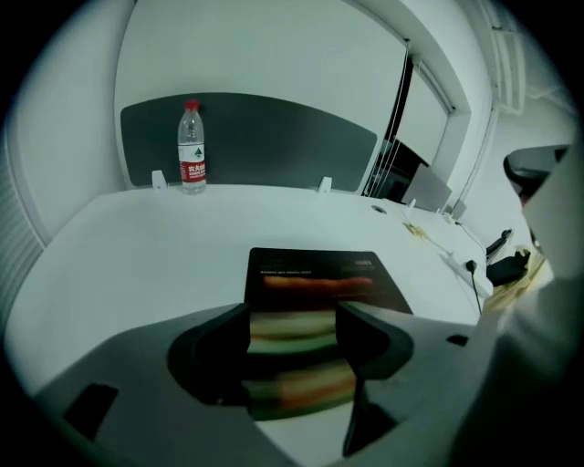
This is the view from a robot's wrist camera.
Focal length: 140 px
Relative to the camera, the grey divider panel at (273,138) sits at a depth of 12.9 inches.
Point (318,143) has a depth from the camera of 14.3 inches.
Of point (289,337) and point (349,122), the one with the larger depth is point (349,122).
